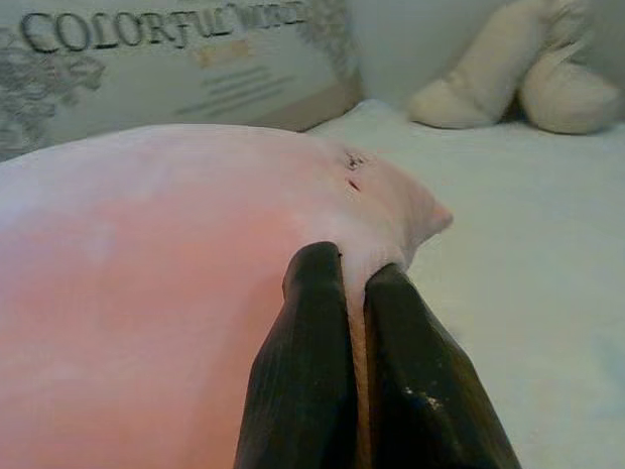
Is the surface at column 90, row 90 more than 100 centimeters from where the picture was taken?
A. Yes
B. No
B
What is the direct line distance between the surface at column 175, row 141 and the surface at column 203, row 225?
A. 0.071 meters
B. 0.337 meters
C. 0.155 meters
A
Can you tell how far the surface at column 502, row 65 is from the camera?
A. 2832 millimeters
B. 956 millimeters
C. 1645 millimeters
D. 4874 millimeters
B
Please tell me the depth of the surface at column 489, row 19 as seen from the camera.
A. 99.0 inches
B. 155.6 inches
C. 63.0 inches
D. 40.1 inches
D
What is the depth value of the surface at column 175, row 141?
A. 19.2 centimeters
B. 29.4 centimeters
A
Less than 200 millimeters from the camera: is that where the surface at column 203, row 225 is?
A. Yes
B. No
A
